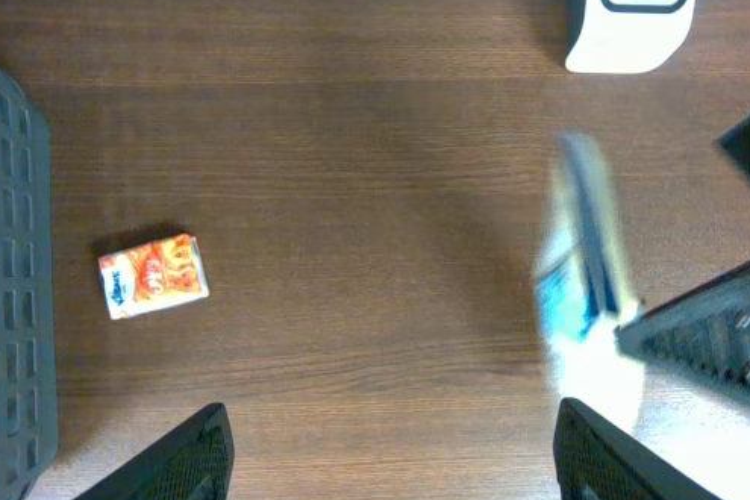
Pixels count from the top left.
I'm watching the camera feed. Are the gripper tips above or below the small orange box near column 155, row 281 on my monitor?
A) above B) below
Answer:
B
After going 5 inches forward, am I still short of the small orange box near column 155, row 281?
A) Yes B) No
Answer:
A
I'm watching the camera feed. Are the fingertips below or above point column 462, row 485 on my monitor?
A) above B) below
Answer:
A
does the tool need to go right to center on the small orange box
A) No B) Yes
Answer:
A
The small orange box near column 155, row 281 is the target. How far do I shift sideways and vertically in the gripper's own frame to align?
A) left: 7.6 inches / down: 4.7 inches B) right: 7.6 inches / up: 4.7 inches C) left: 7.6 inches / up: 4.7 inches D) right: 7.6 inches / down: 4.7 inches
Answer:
A
